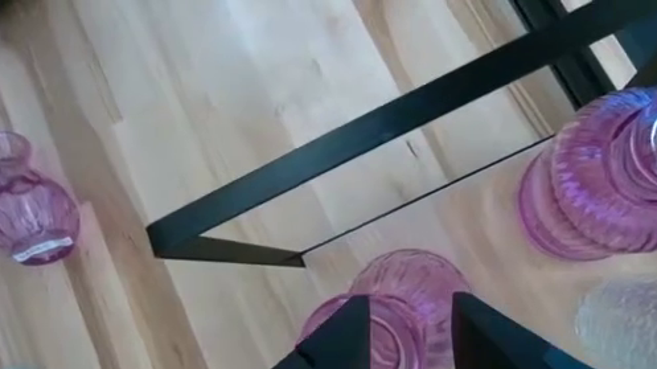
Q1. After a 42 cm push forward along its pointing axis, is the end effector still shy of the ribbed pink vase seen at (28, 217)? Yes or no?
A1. No

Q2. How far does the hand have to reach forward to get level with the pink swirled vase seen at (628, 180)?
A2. ~4 cm

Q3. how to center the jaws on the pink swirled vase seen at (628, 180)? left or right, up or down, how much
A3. Right: 7 cm and up: 3 cm

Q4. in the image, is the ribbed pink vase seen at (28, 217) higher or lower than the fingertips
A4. Higher

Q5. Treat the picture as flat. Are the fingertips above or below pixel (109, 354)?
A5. Above

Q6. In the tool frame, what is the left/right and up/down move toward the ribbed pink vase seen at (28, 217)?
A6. Left: 26 cm and down: 4 cm

